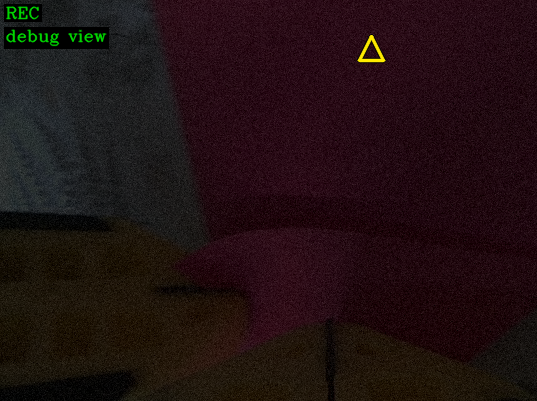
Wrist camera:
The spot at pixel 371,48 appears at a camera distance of 8.5 cm.
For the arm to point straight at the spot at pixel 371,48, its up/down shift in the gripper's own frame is 5.3 cm up.
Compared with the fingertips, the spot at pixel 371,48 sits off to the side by 0.7 cm right.
